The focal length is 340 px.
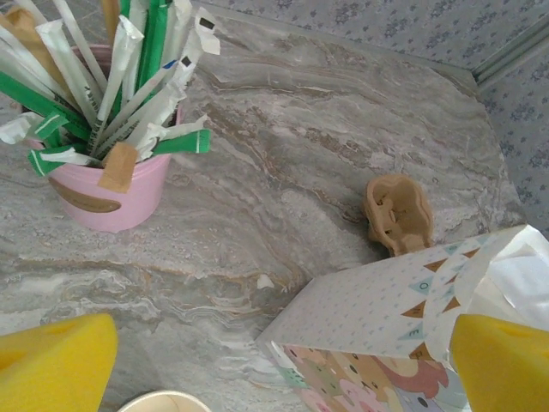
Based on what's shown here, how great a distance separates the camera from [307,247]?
448mm

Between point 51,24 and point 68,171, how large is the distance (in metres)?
0.09

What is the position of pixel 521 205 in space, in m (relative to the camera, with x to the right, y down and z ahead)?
(0.495, -0.002, 0.680)

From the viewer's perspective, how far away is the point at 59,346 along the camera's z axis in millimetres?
72

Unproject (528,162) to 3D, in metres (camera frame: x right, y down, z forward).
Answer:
(0.555, -0.097, 0.739)

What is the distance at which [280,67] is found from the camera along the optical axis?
53.7 cm

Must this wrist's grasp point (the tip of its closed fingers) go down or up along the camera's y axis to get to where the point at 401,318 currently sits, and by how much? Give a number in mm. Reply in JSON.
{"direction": "down", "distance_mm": 32}

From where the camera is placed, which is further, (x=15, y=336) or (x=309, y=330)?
(x=309, y=330)

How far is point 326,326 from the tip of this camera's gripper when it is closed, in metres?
0.19

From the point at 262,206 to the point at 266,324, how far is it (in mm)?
147

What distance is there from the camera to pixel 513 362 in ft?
0.23

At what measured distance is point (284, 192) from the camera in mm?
461

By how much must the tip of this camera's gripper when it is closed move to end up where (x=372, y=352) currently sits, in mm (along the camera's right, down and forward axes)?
(54, 50, 102)

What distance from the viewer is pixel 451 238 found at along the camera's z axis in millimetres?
565

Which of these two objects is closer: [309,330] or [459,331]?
[459,331]

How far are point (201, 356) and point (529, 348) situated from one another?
34.0 centimetres

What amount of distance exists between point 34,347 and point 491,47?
0.94 metres

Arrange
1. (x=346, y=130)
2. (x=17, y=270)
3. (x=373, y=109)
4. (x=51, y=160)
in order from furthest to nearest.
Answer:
(x=373, y=109) > (x=346, y=130) > (x=17, y=270) > (x=51, y=160)

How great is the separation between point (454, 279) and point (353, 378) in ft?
0.32

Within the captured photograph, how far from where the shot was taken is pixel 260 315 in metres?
0.39

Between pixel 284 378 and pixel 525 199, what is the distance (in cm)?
69.0

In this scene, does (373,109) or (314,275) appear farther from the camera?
(373,109)

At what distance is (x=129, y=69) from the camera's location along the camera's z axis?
0.24m

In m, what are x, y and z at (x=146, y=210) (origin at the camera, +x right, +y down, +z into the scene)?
(-0.138, 0.004, 0.351)

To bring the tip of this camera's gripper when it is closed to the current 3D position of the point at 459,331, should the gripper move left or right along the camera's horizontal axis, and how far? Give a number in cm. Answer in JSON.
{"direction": "right", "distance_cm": 4.7}

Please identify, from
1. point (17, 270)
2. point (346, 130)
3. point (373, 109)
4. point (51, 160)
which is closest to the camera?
point (51, 160)

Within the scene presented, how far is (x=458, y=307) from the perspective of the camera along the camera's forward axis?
0.17 m
